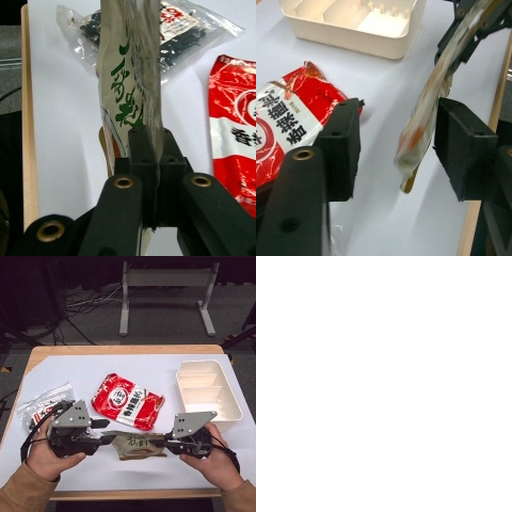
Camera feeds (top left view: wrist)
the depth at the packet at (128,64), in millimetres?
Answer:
Roughly 114 millimetres from the viewpoint.
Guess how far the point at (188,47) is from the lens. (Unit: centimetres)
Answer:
Maybe 34.9 centimetres.
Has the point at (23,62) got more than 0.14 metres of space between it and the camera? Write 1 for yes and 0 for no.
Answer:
1
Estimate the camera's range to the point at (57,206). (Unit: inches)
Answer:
Around 8.4 inches.
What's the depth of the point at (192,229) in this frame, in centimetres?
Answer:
Looks like 6.9 centimetres.
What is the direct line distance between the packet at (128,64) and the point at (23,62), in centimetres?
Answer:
I'd say 27.5 centimetres.
